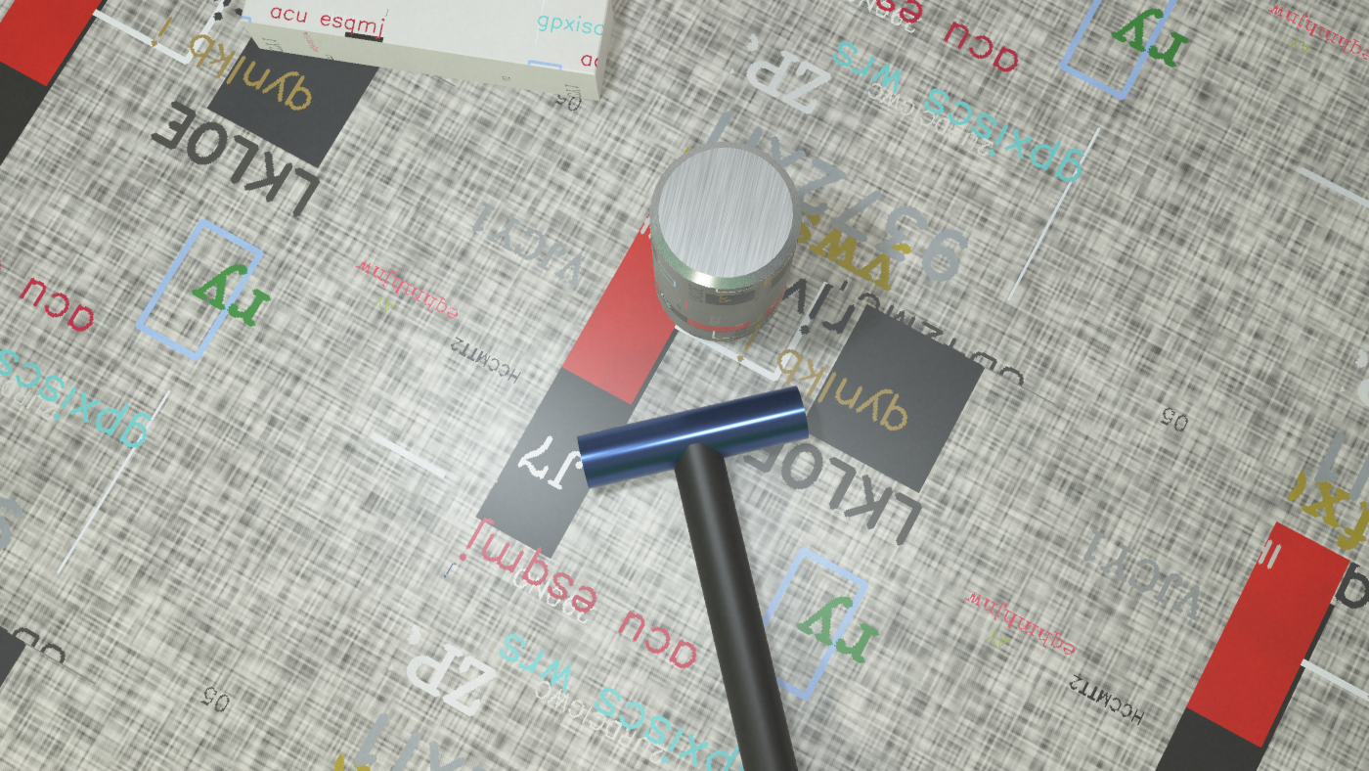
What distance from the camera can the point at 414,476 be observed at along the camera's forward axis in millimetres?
797

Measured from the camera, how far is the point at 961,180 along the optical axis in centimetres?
82.2

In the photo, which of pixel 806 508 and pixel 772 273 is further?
pixel 806 508

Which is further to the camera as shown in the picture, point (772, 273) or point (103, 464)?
point (103, 464)

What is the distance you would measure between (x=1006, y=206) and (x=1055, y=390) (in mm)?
97

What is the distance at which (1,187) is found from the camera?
82.3cm

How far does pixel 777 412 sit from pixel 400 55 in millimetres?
262

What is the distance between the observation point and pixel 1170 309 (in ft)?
2.657

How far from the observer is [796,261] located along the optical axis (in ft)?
2.673

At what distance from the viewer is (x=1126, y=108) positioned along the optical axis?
0.828 metres

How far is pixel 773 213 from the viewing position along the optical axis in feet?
2.273

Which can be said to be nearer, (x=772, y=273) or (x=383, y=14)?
(x=772, y=273)

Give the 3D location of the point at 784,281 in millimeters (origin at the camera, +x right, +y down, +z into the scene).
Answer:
(47, -48, 749)

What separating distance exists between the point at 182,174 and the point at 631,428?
269mm

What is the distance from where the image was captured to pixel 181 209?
32.30 inches

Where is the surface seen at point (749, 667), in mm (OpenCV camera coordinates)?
(31, 132, 755)

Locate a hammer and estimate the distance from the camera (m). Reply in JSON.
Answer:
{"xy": [717, 539], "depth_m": 0.765}

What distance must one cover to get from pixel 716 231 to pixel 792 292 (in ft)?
0.422
